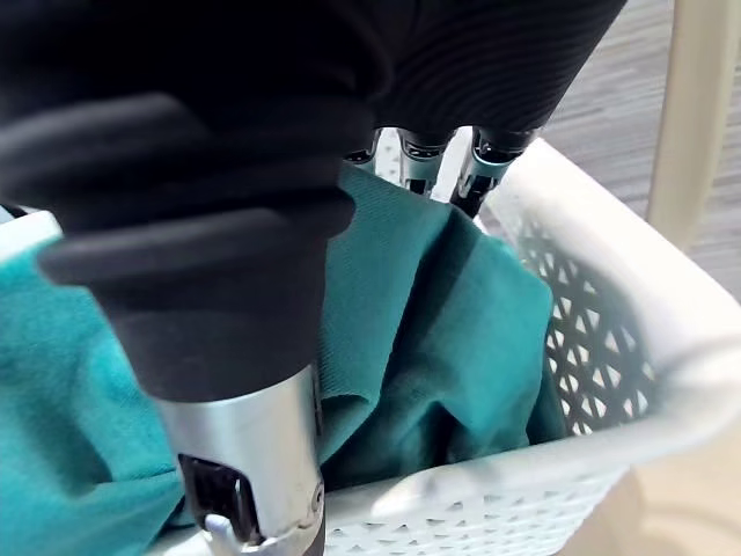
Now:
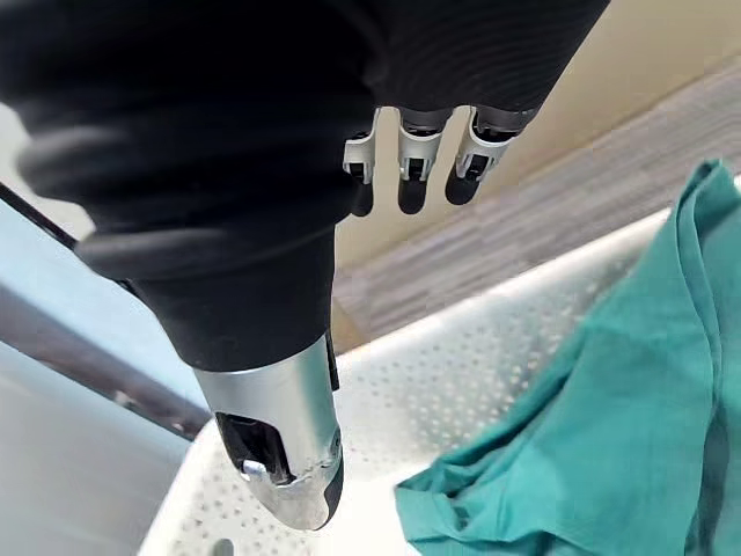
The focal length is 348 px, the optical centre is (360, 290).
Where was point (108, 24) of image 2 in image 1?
on the gripper
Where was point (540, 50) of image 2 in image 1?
on the gripper
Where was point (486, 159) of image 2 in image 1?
on the gripper
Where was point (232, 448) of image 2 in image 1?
on the gripper
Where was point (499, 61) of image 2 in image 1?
on the gripper
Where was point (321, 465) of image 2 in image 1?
on the gripper
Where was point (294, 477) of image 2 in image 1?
on the gripper
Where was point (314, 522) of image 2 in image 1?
out of view
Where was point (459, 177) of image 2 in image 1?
on the gripper
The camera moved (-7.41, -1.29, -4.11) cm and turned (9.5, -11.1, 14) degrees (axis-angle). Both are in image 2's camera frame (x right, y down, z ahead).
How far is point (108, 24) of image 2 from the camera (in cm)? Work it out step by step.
Same point in image 1: it moves with the camera, so can't triangulate
Depth by eye ≈ 3.5 cm
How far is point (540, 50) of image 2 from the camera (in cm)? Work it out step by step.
Same point in image 1: it moves with the camera, so can't triangulate
Depth by eye ≈ 6.6 cm
